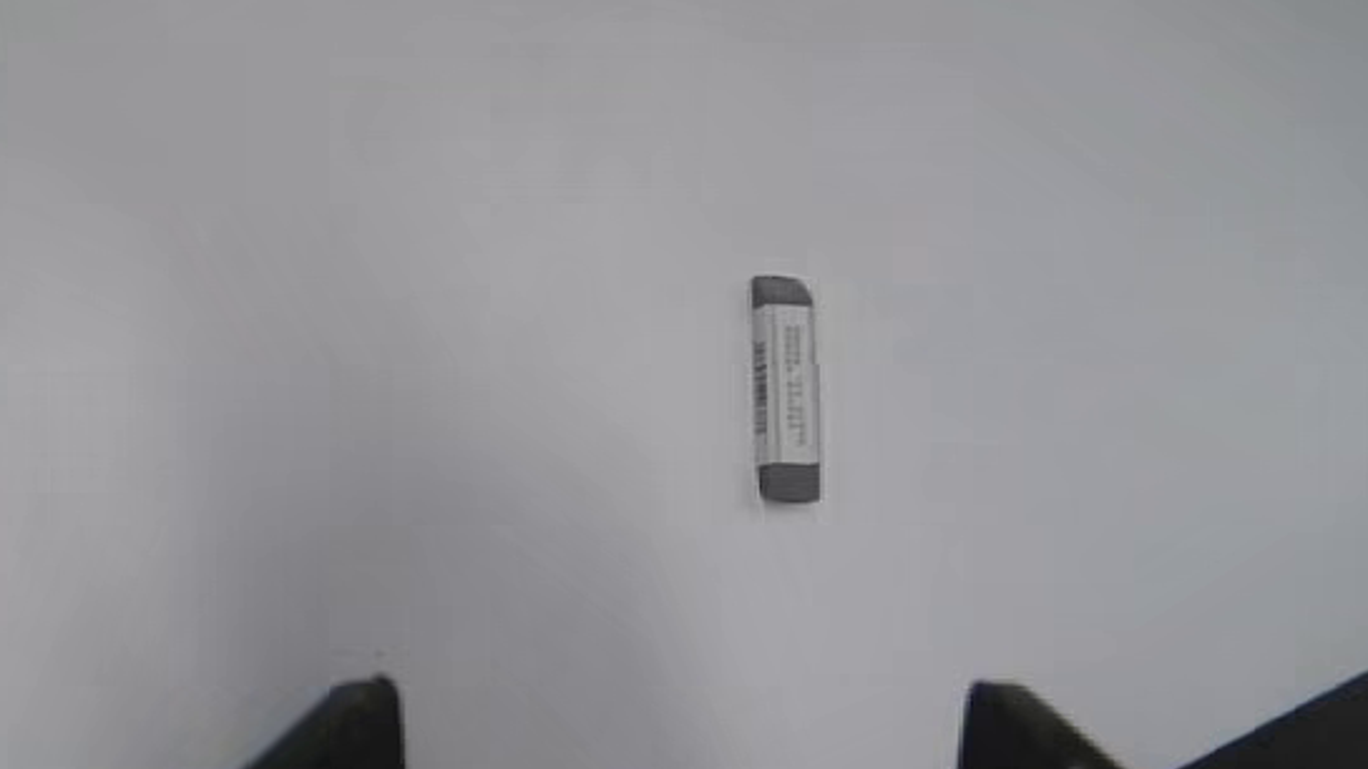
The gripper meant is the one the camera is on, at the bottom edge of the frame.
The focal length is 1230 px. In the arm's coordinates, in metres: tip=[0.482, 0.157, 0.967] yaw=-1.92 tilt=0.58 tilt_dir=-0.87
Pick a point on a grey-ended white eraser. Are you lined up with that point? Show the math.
Grey-ended white eraser: pixel (783, 302)
Spot straight below the gripper: (420, 664)
Error right in the image ≈ 0.095 m
Error up in the image ≈ 0.098 m
Image right, in the arm's axes = (cos(yaw), sin(yaw)) = (cos(-1.92), sin(-1.92)) = (-0.342, -0.940)
Image up, in the arm's axes = (-sin(yaw), cos(yaw)) = (0.940, -0.342)
Move = error right × image right + error up × image up = 0.095 × (-0.342, -0.940) + 0.098 × (0.940, -0.342) = (0.060, -0.123) m
Target = tip + move = (0.482, 0.157) + (0.060, -0.123) = (0.542, 0.034) m
Length of the move = √(0.060² + (-0.123)²) = 0.137 m
Lined up (within 0.02 m)? 0.137 ≥ 0.02, so no
